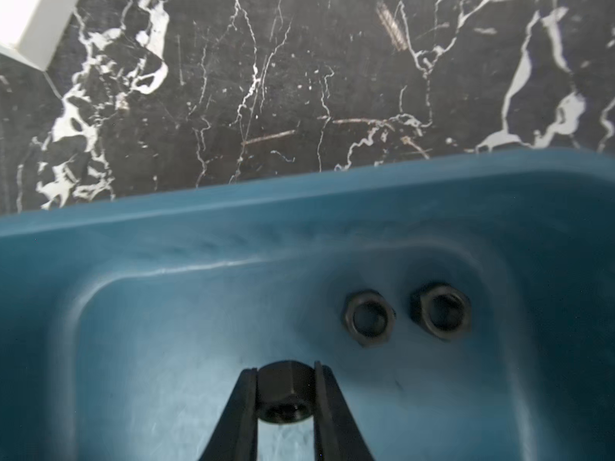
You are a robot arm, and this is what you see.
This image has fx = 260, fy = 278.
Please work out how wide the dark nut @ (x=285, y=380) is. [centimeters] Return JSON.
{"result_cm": 1.8}
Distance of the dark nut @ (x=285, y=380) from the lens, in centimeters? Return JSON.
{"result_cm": 8.2}
